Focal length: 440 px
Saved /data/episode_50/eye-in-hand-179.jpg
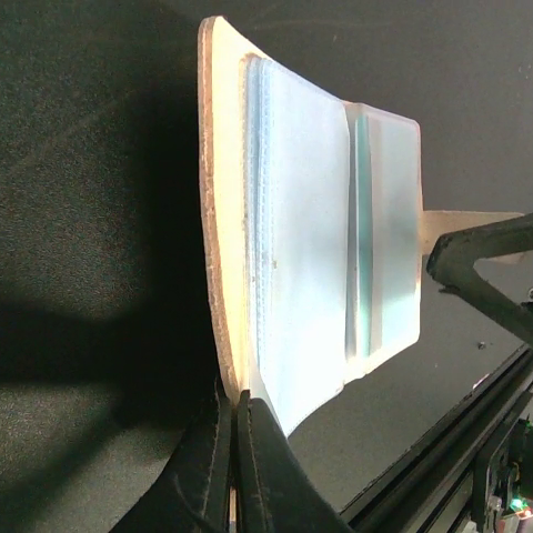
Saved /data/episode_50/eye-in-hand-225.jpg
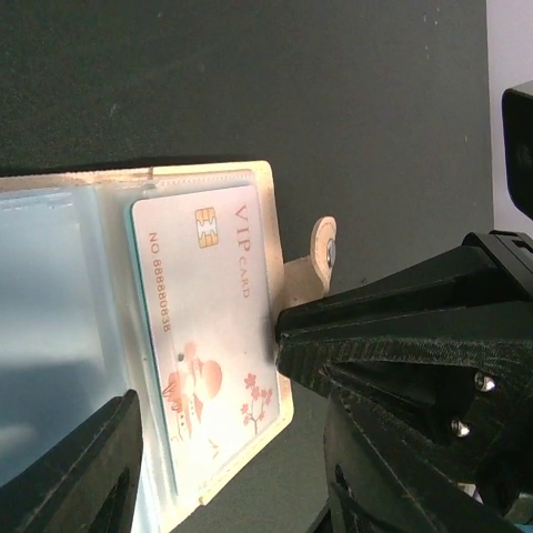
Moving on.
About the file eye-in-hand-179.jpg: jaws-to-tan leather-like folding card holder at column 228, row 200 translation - Left 1 millimeter; up 45 millimeters; forward 15 millimeters
